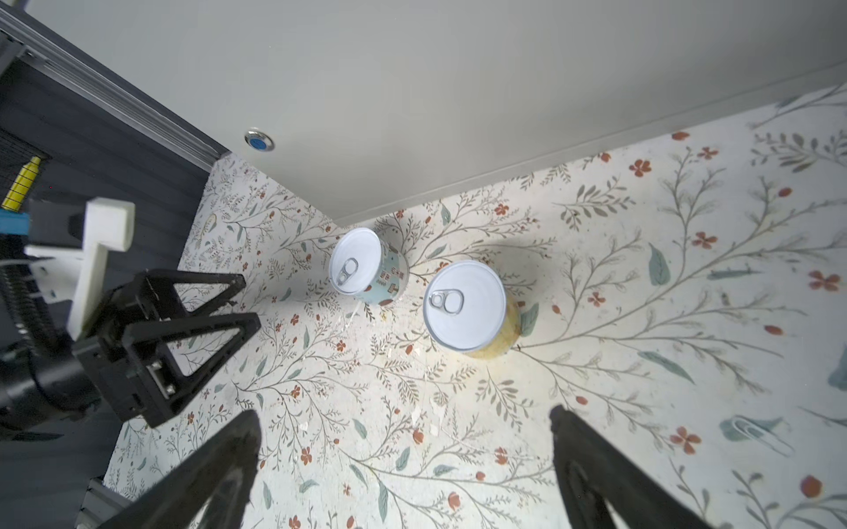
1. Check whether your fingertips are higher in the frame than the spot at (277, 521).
Yes.
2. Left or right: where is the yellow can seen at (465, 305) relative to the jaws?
Right.
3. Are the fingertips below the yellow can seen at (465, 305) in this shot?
Yes.
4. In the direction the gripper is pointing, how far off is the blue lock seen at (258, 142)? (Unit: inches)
About 10.3 inches.
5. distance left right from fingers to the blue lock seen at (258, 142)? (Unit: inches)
Left: 5.8 inches.
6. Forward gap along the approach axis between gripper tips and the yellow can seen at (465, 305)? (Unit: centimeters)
About 14.7 centimeters.
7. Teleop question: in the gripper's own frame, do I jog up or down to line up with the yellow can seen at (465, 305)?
Down.
